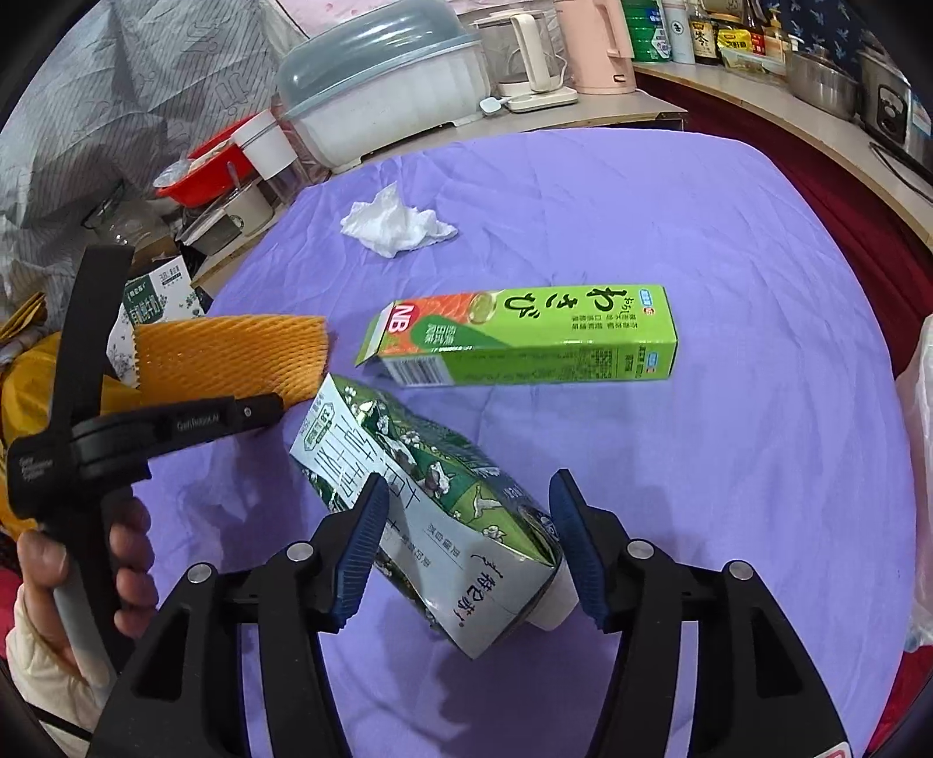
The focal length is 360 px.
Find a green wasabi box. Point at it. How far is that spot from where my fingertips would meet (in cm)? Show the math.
Where the fingertips would meet: pixel (471, 492), depth ~ 12.9 cm
Green wasabi box: pixel (525, 338), depth ~ 16.2 cm
Ahead = object depth - fingertip depth = 16.2 - 12.9 = 3.3 cm
Right of the fingertips ~ 2.4 cm
Down from the fingertips ~ -6.1 cm
Straight-line distance = sqrt(ahead**2 + right**2 + down**2) = sqrt(3.3**2 + 2.4**2 + (-6.1)**2) = 7.3 cm
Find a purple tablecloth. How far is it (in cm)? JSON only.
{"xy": [700, 244], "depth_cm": 20.0}
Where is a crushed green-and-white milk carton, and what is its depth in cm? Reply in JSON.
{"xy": [432, 513], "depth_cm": 11.3}
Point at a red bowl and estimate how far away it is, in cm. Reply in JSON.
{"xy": [204, 168], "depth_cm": 44.2}
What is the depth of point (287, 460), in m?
0.20
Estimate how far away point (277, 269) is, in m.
0.34
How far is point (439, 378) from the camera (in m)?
0.19
